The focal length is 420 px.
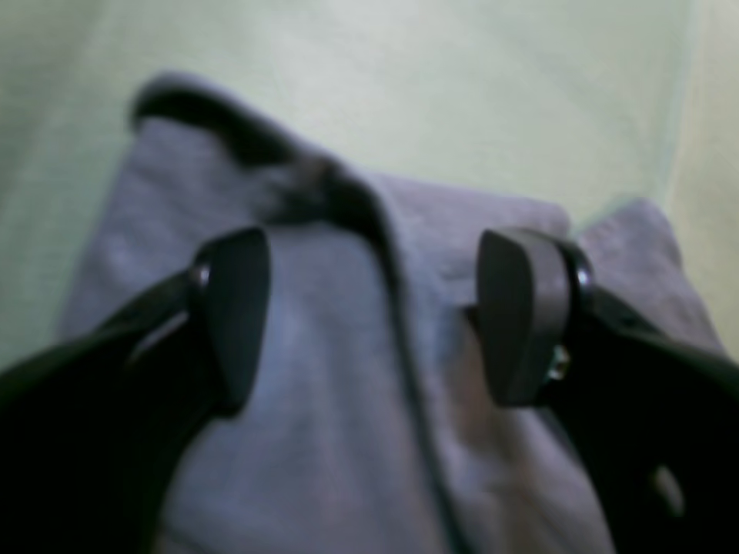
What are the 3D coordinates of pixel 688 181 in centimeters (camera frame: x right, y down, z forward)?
(15.8, -4.8, 20.3)

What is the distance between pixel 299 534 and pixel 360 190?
11.4 cm

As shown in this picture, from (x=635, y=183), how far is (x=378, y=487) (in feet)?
0.58

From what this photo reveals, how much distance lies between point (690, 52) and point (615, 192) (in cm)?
9.9

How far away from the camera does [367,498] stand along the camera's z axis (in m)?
0.14

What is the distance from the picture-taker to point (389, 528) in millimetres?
141

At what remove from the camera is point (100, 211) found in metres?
0.14

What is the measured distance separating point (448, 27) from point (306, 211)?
4.24 inches

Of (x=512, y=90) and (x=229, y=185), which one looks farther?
(x=512, y=90)

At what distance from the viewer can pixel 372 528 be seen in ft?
0.46

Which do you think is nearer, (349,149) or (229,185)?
(229,185)

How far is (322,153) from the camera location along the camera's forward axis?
139 millimetres

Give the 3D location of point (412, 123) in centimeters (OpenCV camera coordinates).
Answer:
(1.7, -6.1, 16.7)

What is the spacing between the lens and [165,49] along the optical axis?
5.80 inches

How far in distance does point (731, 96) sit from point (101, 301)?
0.31 metres

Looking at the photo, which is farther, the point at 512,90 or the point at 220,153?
the point at 512,90

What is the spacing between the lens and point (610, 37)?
20.0cm

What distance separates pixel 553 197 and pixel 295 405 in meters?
0.14

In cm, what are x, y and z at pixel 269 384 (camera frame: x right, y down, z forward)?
(-3.0, 3.2, 12.6)

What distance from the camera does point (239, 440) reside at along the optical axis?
13.2cm

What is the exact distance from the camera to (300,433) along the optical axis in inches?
5.22
